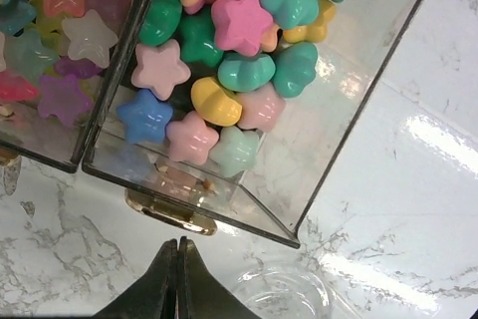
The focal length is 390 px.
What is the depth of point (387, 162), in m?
0.209
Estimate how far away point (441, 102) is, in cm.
20.2
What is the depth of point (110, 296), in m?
0.208
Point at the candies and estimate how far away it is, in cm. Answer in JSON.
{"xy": [241, 39], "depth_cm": 14.6}
